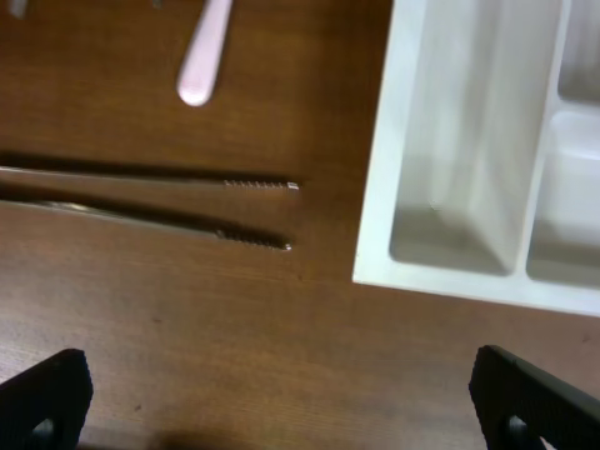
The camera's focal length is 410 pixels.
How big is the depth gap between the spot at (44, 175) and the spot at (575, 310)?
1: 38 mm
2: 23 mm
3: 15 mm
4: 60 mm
1

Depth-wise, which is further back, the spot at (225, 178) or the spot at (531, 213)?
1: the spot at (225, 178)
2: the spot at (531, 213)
1

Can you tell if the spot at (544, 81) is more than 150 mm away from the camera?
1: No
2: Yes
2

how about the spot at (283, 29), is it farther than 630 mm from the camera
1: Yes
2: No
2

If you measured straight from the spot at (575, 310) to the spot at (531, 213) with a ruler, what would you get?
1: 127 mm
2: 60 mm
2

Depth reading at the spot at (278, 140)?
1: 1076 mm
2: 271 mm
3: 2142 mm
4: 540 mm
2

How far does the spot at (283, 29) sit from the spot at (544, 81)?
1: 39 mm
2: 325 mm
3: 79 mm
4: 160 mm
4

